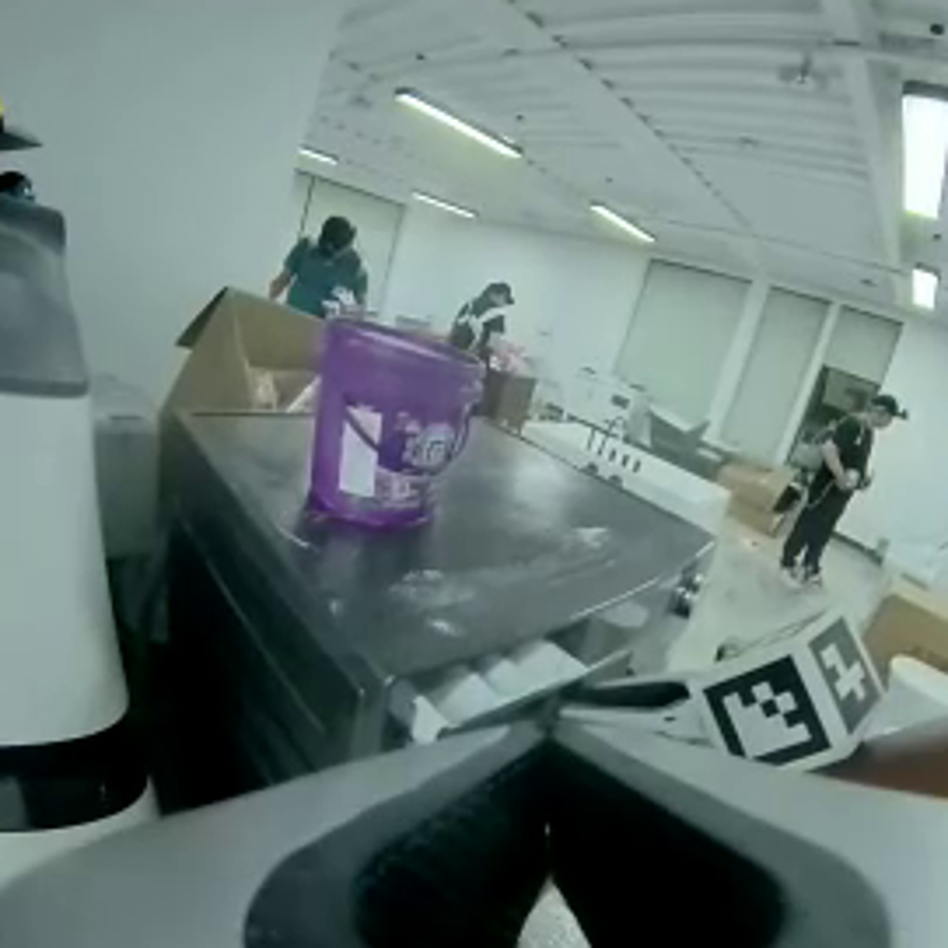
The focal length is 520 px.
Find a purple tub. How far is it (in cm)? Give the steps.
Pixel: (386, 418)
Opposite edges: (316, 419), (466, 432)
Apparent size = √((466 − 316)² + (432 − 419)²) = 151 px
True size ≈ 14.4 cm
Distance = focal length × true size / apparent size = 520 × 14.4 / 151 = 49.6 cm
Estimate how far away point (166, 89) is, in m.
1.03
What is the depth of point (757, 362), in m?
4.86
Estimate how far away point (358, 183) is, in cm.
496.1
